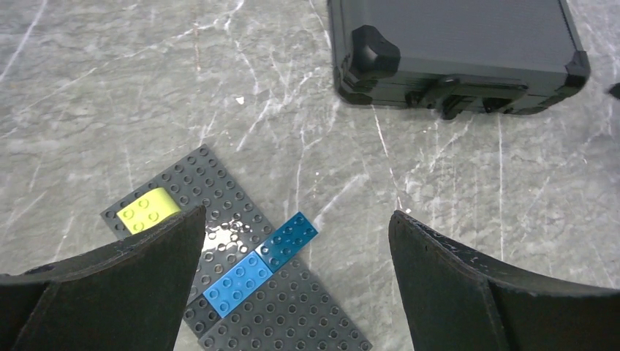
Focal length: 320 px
- dist the spot at x=422, y=148 to the spot at x=259, y=296 (meters): 0.290
- the spot at x=137, y=142 z-depth (meters): 0.363
- depth at the spot at x=219, y=44 (meters): 0.421
- measured distance the spot at x=137, y=142 to the spot at x=424, y=96 (meters): 0.348
- the spot at x=281, y=93 camera distance (meters): 0.419
- farther from camera (the spot at x=422, y=148 vs the spot at x=259, y=296): spot at x=422, y=148
